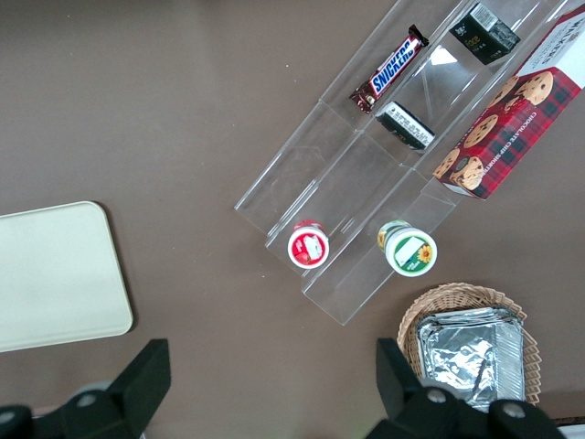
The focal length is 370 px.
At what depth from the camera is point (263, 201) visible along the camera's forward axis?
0.629 metres

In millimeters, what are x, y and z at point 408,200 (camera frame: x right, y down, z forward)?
(156, -23, 515)

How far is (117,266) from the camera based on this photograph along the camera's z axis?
0.662 meters

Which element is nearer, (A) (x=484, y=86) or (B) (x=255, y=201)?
(A) (x=484, y=86)

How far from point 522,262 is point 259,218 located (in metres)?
0.459

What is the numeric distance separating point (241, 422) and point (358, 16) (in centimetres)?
75.4

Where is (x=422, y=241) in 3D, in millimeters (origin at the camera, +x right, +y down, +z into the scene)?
(134, 27, 390)

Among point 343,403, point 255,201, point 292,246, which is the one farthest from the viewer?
point 343,403

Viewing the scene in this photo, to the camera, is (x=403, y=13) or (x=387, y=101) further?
(x=403, y=13)

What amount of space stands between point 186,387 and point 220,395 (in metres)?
0.067

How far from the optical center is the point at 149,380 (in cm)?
12.2

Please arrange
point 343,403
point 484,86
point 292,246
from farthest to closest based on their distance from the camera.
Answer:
point 343,403 → point 484,86 → point 292,246

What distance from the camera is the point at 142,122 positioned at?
61.2cm

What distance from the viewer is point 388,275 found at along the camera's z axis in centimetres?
56.3

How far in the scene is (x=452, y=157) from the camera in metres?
0.470

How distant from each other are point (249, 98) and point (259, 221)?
208mm

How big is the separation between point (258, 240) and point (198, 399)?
0.341 m

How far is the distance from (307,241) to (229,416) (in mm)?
474

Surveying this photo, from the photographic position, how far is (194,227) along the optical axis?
0.642m

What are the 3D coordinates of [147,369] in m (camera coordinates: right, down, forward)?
(-0.049, 0.050, 0.120)

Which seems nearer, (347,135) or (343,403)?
(347,135)

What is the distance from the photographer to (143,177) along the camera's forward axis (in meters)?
0.630

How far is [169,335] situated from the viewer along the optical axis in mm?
682
